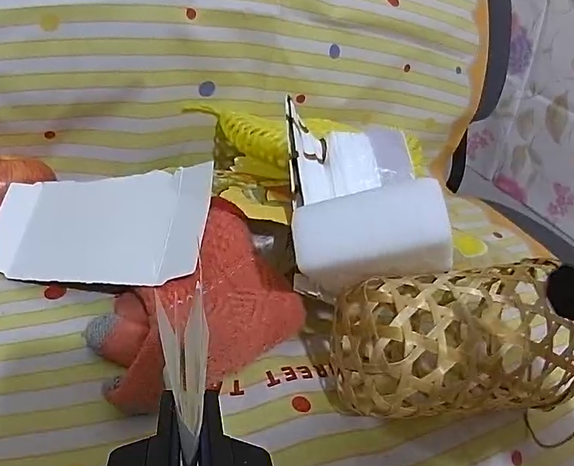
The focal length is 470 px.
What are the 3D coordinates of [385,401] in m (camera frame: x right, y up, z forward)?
(0.046, -0.073, 0.199)

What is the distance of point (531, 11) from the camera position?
0.662m

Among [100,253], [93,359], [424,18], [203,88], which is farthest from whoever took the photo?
[424,18]

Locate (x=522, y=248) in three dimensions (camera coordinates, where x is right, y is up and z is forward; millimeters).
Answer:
(260, -10, 474)

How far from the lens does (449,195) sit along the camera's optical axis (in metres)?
0.572

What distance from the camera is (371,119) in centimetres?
50.7

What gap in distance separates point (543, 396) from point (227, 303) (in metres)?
0.178

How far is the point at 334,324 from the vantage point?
0.748 ft

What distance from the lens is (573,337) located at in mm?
206

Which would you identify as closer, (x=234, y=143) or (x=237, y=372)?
(x=237, y=372)

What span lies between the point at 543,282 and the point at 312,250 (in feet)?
0.421

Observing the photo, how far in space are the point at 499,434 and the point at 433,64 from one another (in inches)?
15.99

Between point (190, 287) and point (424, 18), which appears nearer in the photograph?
point (190, 287)

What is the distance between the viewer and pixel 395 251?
0.671ft

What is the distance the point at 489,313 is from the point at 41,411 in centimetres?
22.0

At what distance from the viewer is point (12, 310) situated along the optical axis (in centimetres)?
25.2

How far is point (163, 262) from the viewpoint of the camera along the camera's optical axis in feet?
0.818

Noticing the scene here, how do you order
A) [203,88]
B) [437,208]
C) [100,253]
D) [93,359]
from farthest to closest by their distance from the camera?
[203,88] → [100,253] → [93,359] → [437,208]

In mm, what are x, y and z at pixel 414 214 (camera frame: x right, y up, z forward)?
(56, 9, 201)

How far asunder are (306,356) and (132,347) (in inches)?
3.75

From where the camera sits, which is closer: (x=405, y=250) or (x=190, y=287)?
(x=405, y=250)

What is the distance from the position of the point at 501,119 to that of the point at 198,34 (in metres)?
0.610

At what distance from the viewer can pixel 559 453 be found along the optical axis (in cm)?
24.4
